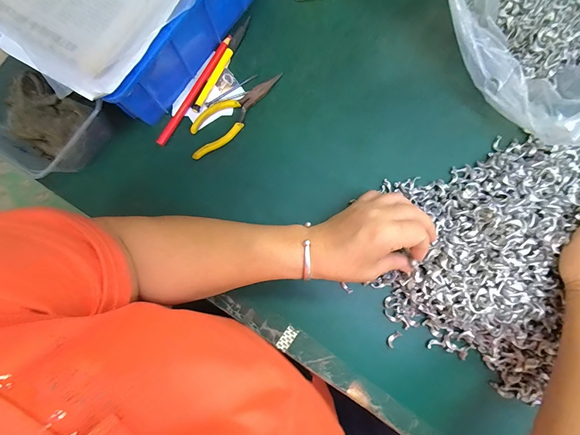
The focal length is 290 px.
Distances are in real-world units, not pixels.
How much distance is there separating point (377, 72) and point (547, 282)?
30.3 cm

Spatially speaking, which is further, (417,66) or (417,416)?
(417,66)

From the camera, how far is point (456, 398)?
308 mm

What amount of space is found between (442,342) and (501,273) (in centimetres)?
9.3

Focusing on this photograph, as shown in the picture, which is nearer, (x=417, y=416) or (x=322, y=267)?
(x=322, y=267)

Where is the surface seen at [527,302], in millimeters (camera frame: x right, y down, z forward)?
(239, 85, 293)

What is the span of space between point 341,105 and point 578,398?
0.339m

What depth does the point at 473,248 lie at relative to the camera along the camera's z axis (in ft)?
1.012

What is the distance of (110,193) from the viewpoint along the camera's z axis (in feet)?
1.202

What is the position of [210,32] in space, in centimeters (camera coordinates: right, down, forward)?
(-9.2, -21.3, 33.7)

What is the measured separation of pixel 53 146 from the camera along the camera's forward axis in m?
0.332

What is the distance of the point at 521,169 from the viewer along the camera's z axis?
30.9 cm

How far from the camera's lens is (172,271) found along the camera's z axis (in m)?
0.266

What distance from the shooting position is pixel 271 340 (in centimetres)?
31.9

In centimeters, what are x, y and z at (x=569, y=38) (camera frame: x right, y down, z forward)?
(31.8, -20.4, 33.2)

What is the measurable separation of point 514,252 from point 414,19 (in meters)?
0.307

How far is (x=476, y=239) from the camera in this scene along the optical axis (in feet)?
1.009

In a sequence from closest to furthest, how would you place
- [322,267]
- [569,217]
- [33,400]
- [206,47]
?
[33,400] → [322,267] → [569,217] → [206,47]

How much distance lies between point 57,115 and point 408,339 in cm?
45.9

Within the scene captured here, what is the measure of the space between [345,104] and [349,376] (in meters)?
0.315

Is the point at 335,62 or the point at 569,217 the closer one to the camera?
the point at 569,217

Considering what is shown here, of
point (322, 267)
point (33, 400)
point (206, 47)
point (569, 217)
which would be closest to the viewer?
point (33, 400)

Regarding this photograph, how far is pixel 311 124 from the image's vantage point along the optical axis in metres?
0.359
